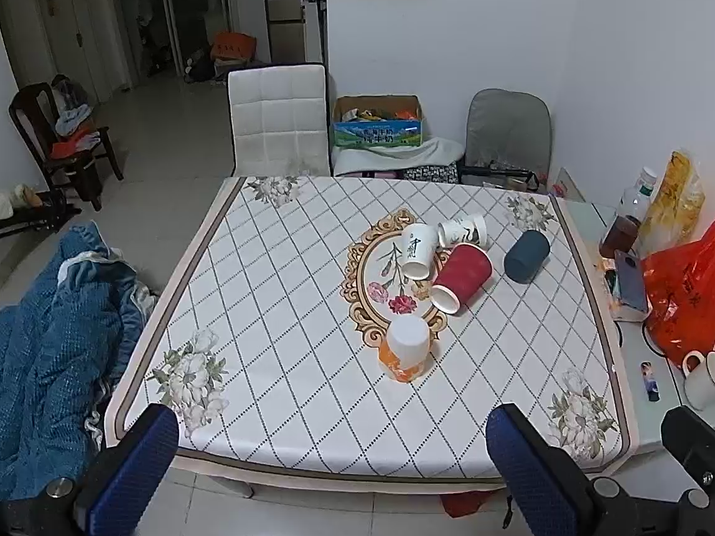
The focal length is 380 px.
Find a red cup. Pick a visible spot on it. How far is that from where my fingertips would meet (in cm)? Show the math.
Where the fingertips would meet: pixel (330, 394), depth ≈ 13.1 cm
Red cup: pixel (461, 277), depth ≈ 64.7 cm
Forward = object depth − fingertip depth = 64.7 − 13.1 = 51.6 cm
Right of the fingertips ≈ 23.0 cm
Down from the fingertips ≈ -6.5 cm
Total distance = √(forward² + right² + down²) = √(51.6² + 23.0² + (-6.5)²) = 56.9 cm
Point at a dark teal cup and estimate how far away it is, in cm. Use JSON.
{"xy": [526, 256], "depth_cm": 68.8}
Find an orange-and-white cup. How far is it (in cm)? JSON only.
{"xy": [407, 348], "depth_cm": 53.6}
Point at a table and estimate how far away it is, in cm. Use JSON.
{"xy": [265, 370], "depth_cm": 61.3}
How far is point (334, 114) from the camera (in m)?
1.52
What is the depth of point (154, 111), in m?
3.39
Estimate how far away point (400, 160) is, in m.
1.44
